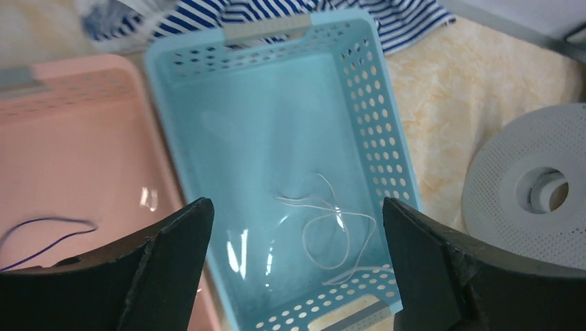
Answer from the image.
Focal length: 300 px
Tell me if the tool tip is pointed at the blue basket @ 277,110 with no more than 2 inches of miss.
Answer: no
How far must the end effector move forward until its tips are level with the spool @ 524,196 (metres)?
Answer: 0.120 metres
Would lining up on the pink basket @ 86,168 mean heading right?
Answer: no
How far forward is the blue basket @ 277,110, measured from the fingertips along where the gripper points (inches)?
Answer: 7.4 inches
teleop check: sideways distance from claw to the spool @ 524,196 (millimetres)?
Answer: right by 272 millimetres
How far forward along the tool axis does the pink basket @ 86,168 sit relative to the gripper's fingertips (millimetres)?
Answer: 99 millimetres
